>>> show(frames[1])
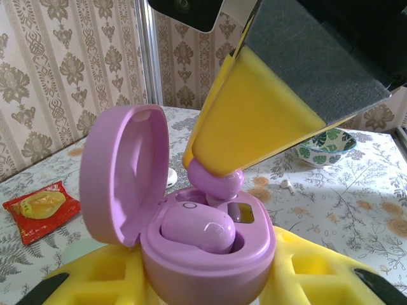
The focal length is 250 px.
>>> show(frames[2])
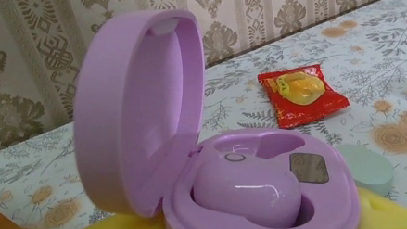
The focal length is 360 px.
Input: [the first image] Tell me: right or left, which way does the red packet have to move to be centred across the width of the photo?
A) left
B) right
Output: B)
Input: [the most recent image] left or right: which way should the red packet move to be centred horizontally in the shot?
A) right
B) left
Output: B)
